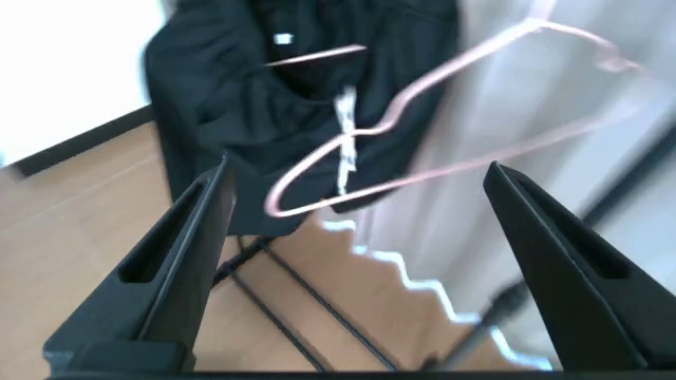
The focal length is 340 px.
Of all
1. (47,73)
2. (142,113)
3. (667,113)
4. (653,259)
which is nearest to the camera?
(667,113)

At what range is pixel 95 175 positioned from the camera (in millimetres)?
1534

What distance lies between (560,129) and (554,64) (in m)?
0.128

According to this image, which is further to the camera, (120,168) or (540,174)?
(120,168)

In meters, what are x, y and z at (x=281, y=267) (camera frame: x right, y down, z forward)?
(-0.207, 0.293, 1.307)

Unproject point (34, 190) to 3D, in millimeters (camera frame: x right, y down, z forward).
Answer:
(-1310, -5, 1456)

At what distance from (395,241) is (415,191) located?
0.977ft

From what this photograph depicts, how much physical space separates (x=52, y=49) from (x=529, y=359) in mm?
2166

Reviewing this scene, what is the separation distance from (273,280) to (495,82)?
985mm

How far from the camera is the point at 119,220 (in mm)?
1391

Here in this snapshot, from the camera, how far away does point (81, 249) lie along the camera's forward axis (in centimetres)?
129.3

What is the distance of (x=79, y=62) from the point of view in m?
1.499

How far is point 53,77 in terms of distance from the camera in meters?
1.455

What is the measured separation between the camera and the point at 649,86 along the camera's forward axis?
51.9cm

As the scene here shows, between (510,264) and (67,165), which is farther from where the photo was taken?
(67,165)

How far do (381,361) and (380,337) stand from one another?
0.260ft

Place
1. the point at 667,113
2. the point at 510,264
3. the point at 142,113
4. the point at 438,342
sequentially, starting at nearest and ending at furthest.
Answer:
the point at 667,113 → the point at 510,264 → the point at 438,342 → the point at 142,113

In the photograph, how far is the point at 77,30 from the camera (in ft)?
4.646

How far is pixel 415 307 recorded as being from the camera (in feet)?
4.103

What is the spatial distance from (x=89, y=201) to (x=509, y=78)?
162.4cm

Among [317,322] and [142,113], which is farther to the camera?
[142,113]

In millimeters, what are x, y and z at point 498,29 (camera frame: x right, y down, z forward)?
(302, -302, 623)

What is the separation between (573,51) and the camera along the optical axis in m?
0.564
